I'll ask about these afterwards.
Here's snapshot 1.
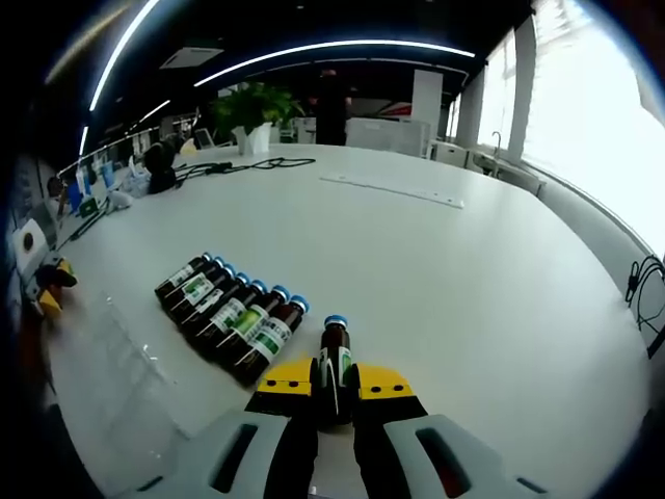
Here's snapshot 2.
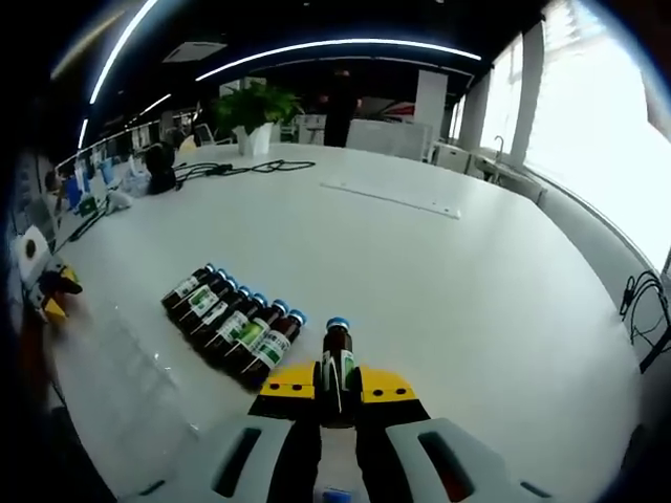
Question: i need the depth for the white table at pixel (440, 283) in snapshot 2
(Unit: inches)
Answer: 9.1 inches

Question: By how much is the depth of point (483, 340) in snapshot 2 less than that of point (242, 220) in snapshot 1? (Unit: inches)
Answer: 4.5 inches

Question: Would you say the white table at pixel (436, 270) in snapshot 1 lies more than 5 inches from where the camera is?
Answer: yes

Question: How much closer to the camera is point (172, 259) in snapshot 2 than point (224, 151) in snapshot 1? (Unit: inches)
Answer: 28.1 inches

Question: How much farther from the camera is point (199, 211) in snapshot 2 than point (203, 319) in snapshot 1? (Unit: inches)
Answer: 8.3 inches

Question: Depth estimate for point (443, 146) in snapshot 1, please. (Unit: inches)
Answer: 98.0 inches

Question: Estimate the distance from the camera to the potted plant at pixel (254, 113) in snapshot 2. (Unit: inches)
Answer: 25.3 inches

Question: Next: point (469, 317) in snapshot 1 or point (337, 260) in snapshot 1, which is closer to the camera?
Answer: point (469, 317) in snapshot 1

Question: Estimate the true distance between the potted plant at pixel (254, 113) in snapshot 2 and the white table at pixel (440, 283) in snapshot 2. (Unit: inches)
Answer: 32.5 inches

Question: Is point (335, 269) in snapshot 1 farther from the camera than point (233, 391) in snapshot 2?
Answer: yes

